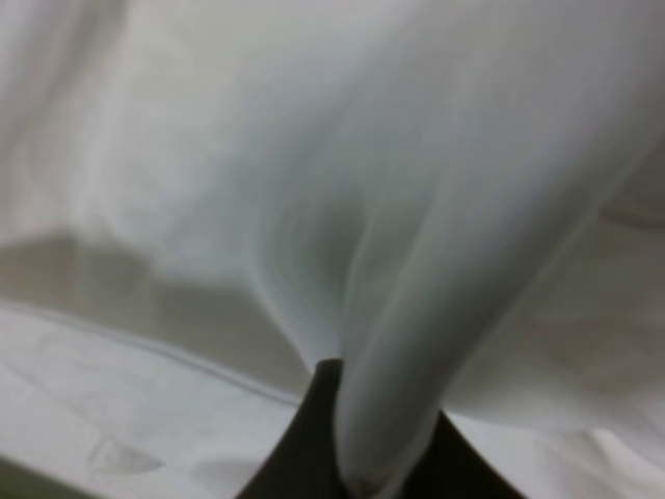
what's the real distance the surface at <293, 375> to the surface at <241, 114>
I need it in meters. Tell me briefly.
It's about 0.080 m.
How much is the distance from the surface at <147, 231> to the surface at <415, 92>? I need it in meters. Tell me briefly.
That's roughly 0.087 m.
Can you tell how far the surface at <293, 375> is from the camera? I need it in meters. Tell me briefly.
The surface at <293, 375> sits about 0.195 m away.
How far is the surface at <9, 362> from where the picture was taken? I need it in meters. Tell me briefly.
Somewhere near 0.209 m.
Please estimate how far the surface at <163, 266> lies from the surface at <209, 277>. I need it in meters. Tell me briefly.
Around 0.014 m.
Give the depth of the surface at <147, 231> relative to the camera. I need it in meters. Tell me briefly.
Depth: 0.186 m.
